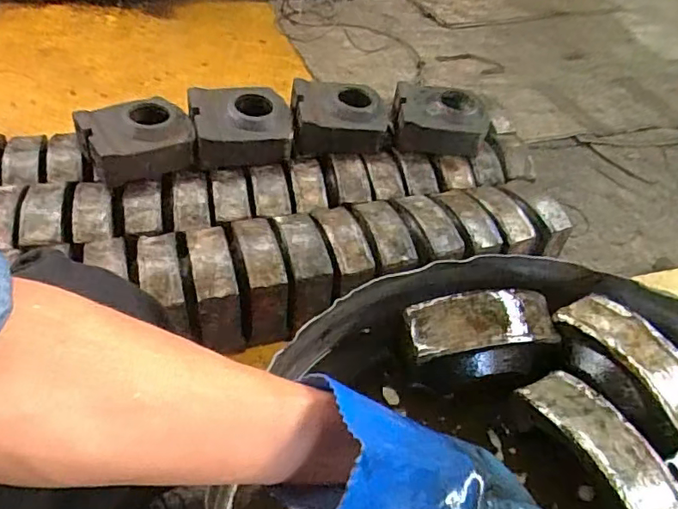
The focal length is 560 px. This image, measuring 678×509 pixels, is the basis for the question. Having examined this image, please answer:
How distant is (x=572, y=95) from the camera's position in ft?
5.854

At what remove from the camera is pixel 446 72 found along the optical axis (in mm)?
1882

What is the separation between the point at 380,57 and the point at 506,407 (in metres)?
1.570

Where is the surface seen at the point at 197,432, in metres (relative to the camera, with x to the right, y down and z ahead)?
(-0.077, 0.096, 0.302)

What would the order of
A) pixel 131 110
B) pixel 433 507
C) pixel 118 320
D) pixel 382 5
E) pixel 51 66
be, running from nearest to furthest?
pixel 118 320
pixel 433 507
pixel 131 110
pixel 51 66
pixel 382 5

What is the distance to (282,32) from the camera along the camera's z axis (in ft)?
6.468

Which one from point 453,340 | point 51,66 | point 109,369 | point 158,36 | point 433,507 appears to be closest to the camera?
point 109,369

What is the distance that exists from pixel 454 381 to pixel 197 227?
1.927 feet

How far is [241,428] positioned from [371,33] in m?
1.978

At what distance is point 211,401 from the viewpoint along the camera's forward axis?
0.306 m

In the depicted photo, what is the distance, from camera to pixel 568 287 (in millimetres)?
618

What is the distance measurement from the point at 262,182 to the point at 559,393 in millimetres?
700

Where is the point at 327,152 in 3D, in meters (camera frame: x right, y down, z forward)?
(-0.023, -0.206, 1.126)

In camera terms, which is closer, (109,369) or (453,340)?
(109,369)

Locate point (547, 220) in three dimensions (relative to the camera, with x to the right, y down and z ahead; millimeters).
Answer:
(392, -64, 1044)

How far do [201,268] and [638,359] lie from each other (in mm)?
619

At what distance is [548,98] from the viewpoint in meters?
1.775

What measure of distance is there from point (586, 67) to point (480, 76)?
39.2cm

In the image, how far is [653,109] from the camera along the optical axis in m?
1.793

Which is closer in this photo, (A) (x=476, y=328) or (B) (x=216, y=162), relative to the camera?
(A) (x=476, y=328)

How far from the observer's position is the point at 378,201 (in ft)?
3.449

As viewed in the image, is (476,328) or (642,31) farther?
(642,31)

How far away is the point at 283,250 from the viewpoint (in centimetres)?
94.2
